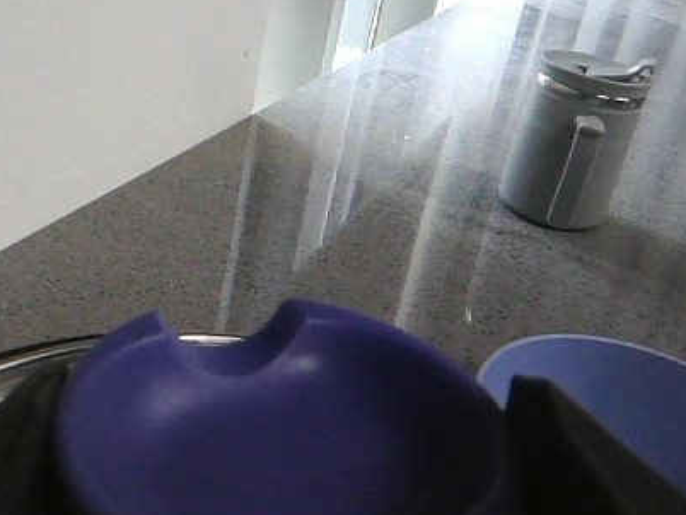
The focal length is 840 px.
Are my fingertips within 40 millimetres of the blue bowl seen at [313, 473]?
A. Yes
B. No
A.
